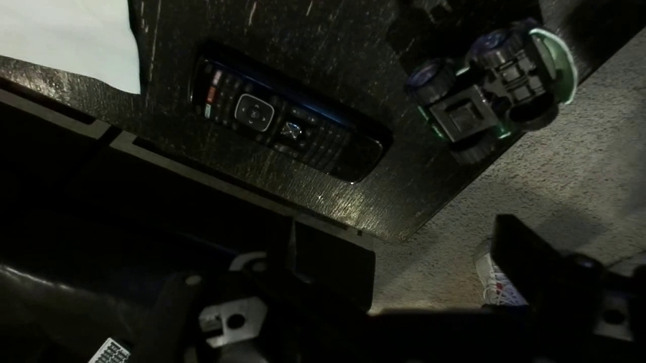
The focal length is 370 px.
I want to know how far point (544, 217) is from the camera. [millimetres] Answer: Maybe 841 millimetres.
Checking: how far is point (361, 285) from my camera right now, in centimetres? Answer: I'd estimate 72.1 centimetres.
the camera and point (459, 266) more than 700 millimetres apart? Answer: Yes
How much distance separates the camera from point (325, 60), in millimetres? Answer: Roughly 253 millimetres from the viewpoint.
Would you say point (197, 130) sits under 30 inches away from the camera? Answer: Yes
